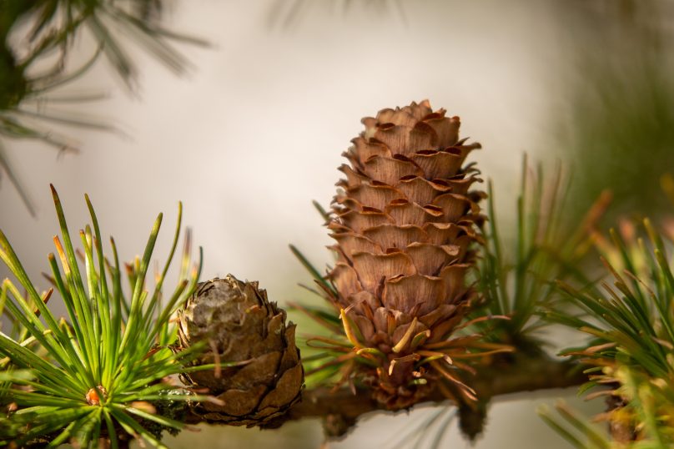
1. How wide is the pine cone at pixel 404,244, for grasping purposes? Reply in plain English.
Something like 1.8 cm.
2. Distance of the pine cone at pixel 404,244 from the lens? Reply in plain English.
The pine cone at pixel 404,244 sits about 14.4 cm away.
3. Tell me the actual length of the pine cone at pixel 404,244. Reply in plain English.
Around 3.9 cm, longest side.
